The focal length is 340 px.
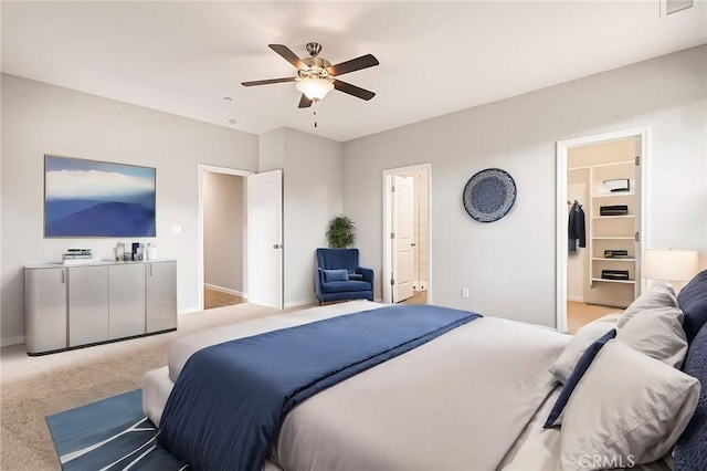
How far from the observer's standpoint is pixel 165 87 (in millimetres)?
3893

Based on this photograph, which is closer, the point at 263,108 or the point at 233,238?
the point at 263,108

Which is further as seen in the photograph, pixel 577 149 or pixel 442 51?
pixel 577 149

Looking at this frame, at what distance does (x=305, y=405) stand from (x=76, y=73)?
4.22 meters

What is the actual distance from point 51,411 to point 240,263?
13.7ft

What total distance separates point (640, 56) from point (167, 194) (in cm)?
565

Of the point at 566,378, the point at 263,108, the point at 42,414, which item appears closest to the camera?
the point at 566,378

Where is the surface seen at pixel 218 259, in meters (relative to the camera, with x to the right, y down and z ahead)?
(-2.79, 0.49, 7.03)

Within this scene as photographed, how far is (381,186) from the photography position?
18.5 feet

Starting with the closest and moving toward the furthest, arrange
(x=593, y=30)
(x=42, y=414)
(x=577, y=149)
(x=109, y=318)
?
(x=42, y=414) < (x=593, y=30) < (x=109, y=318) < (x=577, y=149)

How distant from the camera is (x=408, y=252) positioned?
6219 mm

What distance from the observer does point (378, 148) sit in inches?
224

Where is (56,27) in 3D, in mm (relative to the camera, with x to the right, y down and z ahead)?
(-2393, -1680, 2756)

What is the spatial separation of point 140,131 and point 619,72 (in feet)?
18.4

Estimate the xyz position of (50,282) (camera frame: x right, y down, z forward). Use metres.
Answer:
(-3.05, 0.47, 3.43)

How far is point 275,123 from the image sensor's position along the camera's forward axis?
520 cm

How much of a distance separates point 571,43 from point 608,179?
3.36m

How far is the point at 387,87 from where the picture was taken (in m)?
3.91

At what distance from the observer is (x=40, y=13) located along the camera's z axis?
259 centimetres

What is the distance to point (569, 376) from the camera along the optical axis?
134 cm

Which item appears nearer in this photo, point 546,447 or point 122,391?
point 546,447

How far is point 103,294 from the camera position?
12.2 feet

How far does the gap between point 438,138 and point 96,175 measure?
4.43 meters
